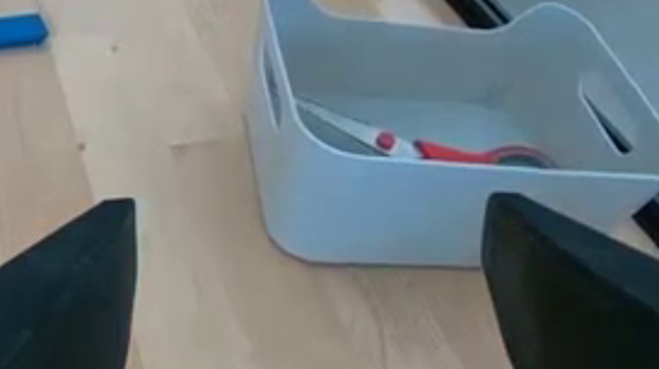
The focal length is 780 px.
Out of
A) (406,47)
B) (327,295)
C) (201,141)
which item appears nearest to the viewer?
(327,295)

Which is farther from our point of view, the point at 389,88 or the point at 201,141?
the point at 389,88

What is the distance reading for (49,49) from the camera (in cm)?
43.1

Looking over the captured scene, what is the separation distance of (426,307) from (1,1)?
0.303m

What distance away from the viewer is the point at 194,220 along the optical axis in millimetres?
381

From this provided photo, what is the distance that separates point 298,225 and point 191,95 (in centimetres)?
12.1

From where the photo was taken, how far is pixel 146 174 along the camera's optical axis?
1.283 feet

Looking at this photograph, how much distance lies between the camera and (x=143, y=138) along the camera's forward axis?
0.407 metres

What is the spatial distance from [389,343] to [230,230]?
91 mm

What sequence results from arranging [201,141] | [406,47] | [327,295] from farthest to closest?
[406,47]
[201,141]
[327,295]

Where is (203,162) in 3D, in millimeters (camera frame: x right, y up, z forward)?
(-67, 12, 408)

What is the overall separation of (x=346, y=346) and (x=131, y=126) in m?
0.160

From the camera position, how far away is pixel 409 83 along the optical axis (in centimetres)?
48.4

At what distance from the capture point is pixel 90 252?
84 mm

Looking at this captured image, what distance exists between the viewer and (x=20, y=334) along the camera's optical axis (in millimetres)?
65

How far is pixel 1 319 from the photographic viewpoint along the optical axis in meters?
0.067

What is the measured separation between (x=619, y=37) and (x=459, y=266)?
216.9 cm

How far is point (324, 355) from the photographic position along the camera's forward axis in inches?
13.94

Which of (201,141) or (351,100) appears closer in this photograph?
(201,141)

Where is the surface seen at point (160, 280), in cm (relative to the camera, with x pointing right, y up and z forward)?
(-7.7, -4.3, 35.3)

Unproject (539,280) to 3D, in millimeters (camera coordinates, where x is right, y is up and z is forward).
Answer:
(23, -11, 95)

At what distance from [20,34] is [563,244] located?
39.9 cm
